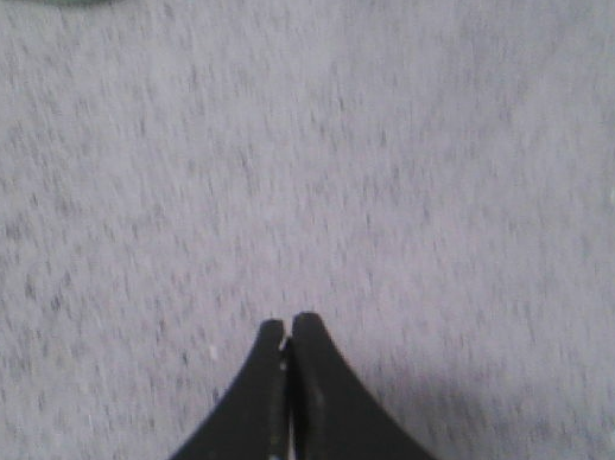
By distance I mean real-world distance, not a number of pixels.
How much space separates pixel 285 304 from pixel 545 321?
110mm

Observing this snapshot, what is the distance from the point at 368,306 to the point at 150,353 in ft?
0.290

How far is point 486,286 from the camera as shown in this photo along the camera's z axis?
0.255 meters

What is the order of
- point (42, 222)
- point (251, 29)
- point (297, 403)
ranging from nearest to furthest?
point (297, 403), point (42, 222), point (251, 29)

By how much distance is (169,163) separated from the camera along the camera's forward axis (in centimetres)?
25.6

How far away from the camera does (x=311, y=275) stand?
24.5 cm

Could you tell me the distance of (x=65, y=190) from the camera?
9.56 inches

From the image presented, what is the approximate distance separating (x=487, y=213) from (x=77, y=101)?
0.636 feet

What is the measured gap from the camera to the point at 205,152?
0.261m

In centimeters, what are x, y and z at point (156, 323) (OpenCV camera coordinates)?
(-5.8, 3.6, 22.6)

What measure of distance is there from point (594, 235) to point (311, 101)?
144 mm

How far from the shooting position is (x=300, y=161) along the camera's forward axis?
26.7 centimetres

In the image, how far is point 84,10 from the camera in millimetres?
283

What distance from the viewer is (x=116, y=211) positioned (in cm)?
24.2

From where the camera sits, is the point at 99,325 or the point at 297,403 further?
the point at 99,325

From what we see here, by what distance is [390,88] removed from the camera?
0.960ft

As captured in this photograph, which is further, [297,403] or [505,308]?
[505,308]

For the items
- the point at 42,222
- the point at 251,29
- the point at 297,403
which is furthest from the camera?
the point at 251,29

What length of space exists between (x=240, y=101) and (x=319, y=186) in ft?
0.189

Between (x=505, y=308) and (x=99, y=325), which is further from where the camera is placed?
(x=505, y=308)

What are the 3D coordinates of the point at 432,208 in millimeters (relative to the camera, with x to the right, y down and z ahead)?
(57, -10, 267)

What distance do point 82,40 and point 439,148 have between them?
180mm

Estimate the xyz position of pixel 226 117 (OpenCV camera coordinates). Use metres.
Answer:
(-0.038, -0.053, 0.270)
